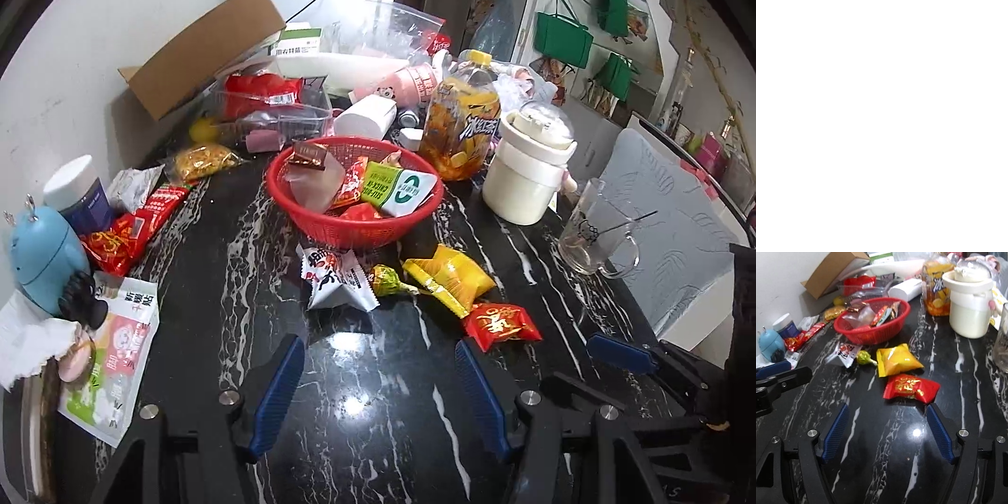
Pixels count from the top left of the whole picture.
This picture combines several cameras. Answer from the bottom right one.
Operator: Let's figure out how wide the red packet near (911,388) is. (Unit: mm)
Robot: 34 mm
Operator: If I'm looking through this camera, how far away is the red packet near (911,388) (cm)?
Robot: 18.9 cm
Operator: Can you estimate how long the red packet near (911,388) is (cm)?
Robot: 8.0 cm
